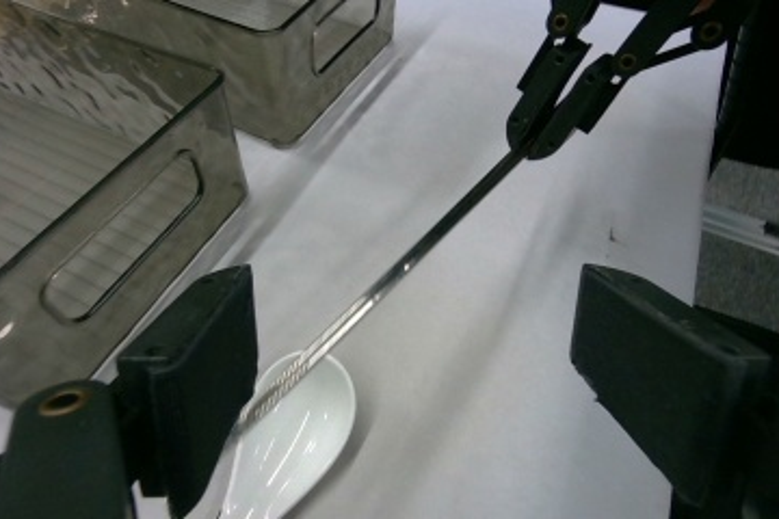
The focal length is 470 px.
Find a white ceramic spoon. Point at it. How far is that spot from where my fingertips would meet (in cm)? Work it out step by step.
Where the fingertips would meet: pixel (418, 291), depth ≈ 11.4 cm
White ceramic spoon: pixel (288, 448), depth ≈ 19.1 cm
Ahead = object depth − fingertip depth = 19.1 − 11.4 = 7.7 cm
Right of the fingertips ≈ -4.6 cm
Down from the fingertips ≈ 7.0 cm
Total distance = √(ahead² + right² + down²) = √(7.7² + (-4.6)² + 7.0²) = 11.4 cm
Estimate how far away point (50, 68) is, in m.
0.267
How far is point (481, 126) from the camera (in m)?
0.311
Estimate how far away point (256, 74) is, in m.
0.250
